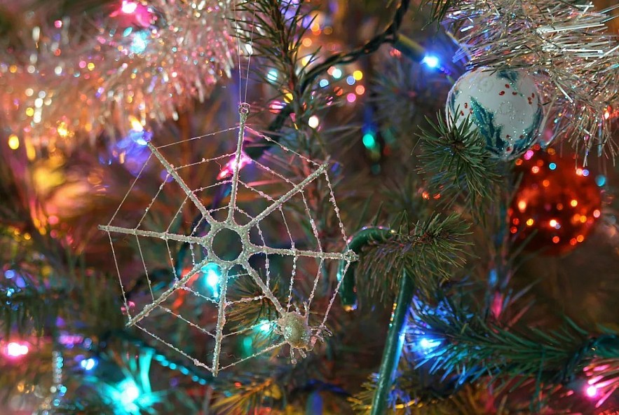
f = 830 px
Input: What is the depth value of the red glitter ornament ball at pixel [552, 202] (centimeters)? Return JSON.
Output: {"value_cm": 51.8}
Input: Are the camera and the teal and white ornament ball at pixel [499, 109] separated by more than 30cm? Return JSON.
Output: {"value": true}
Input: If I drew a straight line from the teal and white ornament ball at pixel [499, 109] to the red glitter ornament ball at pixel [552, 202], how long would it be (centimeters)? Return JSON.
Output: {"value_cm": 13.6}
